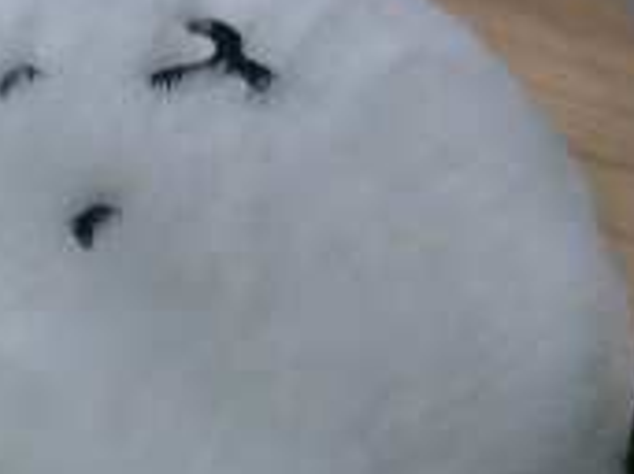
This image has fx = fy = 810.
Calculate the distance from the plush at (161, 298) to the spot at (409, 68). About 0.046 m.
Let me know whether the spot at (5, 468) is farther from the camera than 0.06 m. Return a boolean. True
Guess how far the plush at (161, 298) is from the lens. About 0.096 m.
The spot at (94, 375) from the spot at (328, 75), distance? About 0.050 m.
Could you estimate how far the spot at (90, 220) is from the camera? About 0.104 m.
